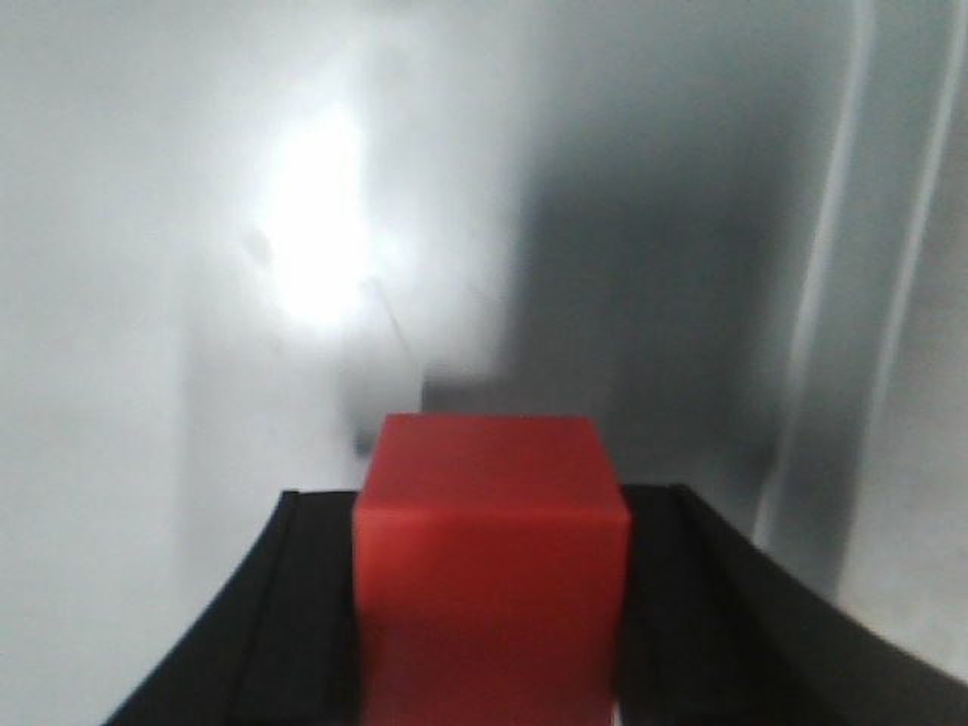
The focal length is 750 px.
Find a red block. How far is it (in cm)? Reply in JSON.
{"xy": [492, 518], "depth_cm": 9.1}
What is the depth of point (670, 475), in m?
0.155
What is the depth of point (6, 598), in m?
0.169
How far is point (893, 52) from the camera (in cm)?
13.4
